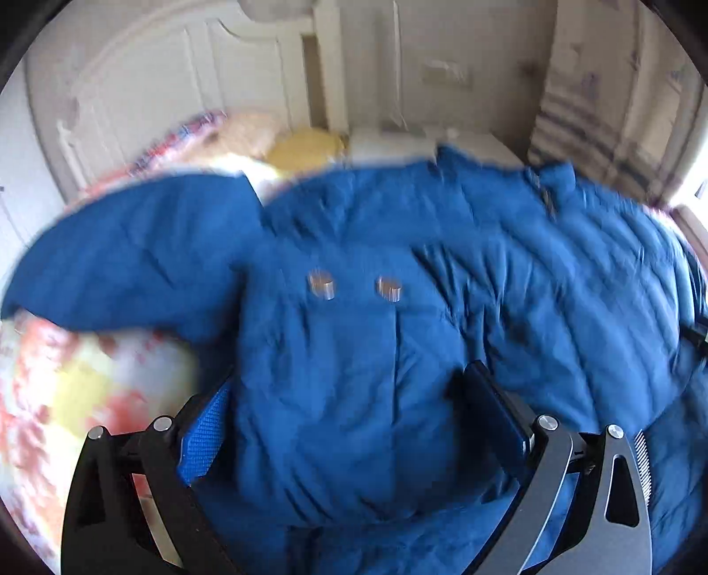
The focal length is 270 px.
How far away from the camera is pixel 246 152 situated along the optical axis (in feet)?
1.903

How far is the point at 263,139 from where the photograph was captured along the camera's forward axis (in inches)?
25.26

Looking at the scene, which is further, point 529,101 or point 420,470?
point 529,101

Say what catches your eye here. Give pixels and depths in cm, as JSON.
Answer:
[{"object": "yellow pillow", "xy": [305, 148], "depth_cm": 67.2}]

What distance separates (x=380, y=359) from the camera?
0.327ft

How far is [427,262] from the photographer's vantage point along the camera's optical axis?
0.140 metres

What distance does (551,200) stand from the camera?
0.194 m

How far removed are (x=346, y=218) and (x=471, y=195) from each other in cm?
10.2

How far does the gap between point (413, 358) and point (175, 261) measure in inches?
5.27

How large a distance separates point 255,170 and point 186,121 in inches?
27.73

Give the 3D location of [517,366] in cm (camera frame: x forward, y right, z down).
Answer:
(10.7, 7.4, 3.4)

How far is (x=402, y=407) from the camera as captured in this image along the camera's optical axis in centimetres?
9.1

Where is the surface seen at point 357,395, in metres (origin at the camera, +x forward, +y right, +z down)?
(0.092, 0.000, 0.036)

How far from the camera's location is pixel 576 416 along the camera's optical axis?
83 mm

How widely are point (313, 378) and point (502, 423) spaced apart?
6.7 centimetres

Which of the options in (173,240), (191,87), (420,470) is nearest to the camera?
(420,470)

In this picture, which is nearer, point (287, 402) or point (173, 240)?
point (287, 402)

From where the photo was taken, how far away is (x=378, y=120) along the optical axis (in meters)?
0.774
